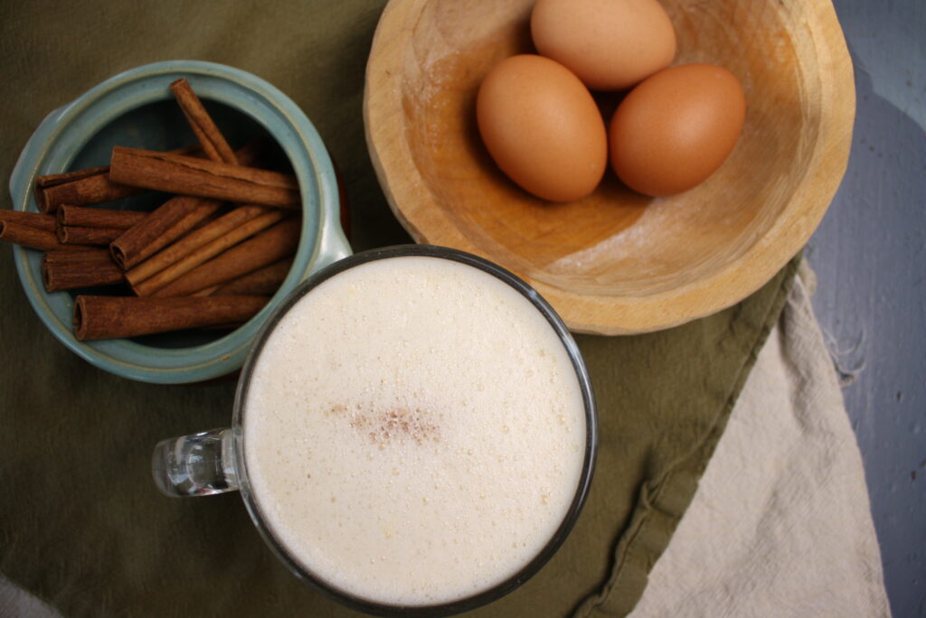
Can you measure the frothy drink at [415, 431] to the mug handle at [195, 464]? 2.8 inches.
Where along the depth axis is the frothy drink, counting from the camera? 10.9 inches.
The brown egg at [543, 126] is how far from the camera? 13.0 inches.
In this image, which is closer: pixel [329, 420] or pixel [455, 70]? Pixel [329, 420].
So how far away from us is the cinnamon stick at [155, 313] in this picture? 12.2 inches.
What's the camera's distance to the mug handle? 11.6 inches.
Are the camera and pixel [565, 392] separated by more than 7 inches? Yes.
Let me know whether pixel [429, 470] is farther from the camera than 20 inches. No.
